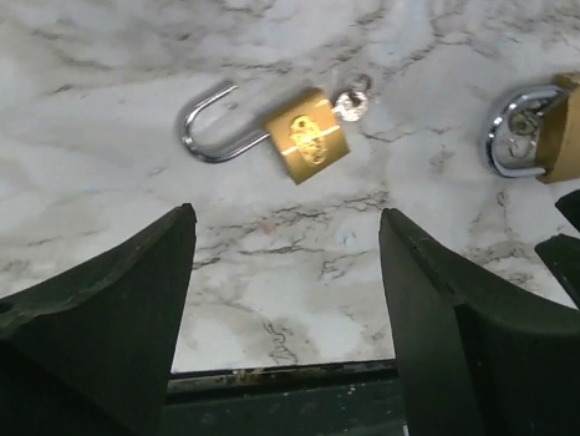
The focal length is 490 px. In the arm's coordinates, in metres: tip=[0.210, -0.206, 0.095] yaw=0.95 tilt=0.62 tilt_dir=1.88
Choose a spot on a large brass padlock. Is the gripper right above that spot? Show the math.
Large brass padlock: at (571, 120)
Where the gripper would land: (222, 136)
Error right in the image ≈ 0.197 m
Error up in the image ≈ -0.011 m, after correcting for the viewing angle (in raw pixels, the point is above the landing spot)
Image right, in the arm's axes = (cos(yaw), sin(yaw)) = (cos(0.95), sin(0.95)) = (0.582, 0.813)
Image up, in the arm's axes = (-sin(yaw), cos(yaw)) = (-0.813, 0.582)
Move = error right × image right + error up × image up = 0.197 × (0.582, 0.813) + (-0.011) × (-0.813, 0.582) = (0.124, 0.154) m
Target = tip + move = (0.210, -0.206) + (0.124, 0.154) = (0.334, -0.052) m
Distance to move = √(0.124² + 0.154²) = 0.198 m
Lined up (within 0.02 m)? 0.198 ≥ 0.02, so no
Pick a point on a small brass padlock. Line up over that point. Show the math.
Small brass padlock: at (306, 132)
Where the gripper would land: (222, 136)
Error right in the image ≈ 0.036 m
Error up in the image ≈ 0.001 m
Image right, in the arm's axes = (cos(yaw), sin(yaw)) = (cos(0.95), sin(0.95)) = (0.582, 0.813)
Image up, in the arm's axes = (-sin(yaw), cos(yaw)) = (-0.813, 0.582)
Move = error right × image right + error up × image up = 0.036 × (0.582, 0.813) + 0.001 × (-0.813, 0.582) = (0.020, 0.030) m
Target = tip + move = (0.210, -0.206) + (0.020, 0.030) = (0.230, -0.176) m
Distance to move = √(0.020² + 0.030²) = 0.036 m
Already lined up (within 0.02 m)? 0.036 ≥ 0.02, so no
